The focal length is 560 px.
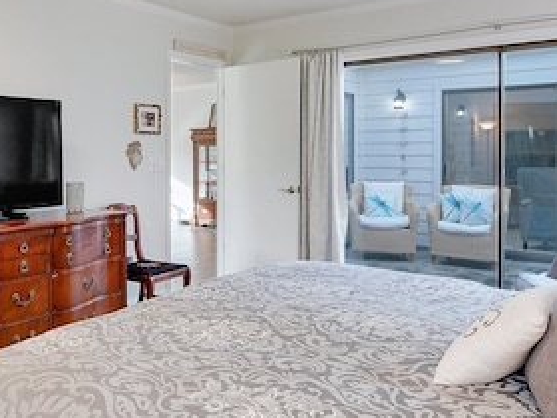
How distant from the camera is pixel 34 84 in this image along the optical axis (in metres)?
3.43

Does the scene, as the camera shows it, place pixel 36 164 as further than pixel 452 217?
No

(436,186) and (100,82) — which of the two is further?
(436,186)

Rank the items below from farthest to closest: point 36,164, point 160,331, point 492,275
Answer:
point 492,275, point 36,164, point 160,331

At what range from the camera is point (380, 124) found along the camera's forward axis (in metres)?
5.24

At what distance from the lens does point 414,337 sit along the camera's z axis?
182 centimetres

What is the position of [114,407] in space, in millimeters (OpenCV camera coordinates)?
(-358, 421, 1200)

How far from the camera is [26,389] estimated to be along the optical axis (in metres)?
1.27

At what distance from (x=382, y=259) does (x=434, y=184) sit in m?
0.81

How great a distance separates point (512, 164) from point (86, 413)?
4.17m

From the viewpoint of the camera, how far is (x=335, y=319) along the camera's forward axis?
1.95 meters

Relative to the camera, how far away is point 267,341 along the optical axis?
5.62 feet

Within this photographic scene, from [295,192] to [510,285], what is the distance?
1.71 metres

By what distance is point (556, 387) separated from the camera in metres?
1.28

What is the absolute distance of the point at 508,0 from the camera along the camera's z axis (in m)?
4.14

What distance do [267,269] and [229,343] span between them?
1049mm

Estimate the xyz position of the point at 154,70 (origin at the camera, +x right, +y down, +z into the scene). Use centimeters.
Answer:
(-102, -113, 438)

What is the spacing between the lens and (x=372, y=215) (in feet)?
17.5

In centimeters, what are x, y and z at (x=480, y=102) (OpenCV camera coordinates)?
(154, -87, 475)

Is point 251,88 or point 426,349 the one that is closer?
point 426,349

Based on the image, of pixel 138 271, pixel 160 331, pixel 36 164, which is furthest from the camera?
pixel 138 271

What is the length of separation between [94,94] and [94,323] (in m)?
2.54

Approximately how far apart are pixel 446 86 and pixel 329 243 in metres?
1.64
